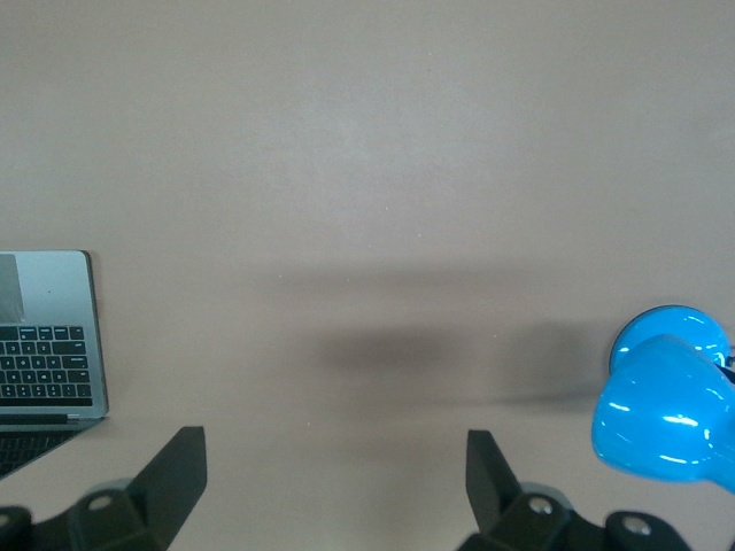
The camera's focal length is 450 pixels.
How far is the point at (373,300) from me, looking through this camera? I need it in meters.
0.531 m.
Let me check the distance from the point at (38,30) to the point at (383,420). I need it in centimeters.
59.4 cm.
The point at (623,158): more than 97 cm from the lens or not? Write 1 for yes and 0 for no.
0
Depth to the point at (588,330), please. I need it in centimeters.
53.5 cm.
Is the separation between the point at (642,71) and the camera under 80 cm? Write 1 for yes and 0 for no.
1
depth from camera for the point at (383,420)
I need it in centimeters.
55.6 cm.
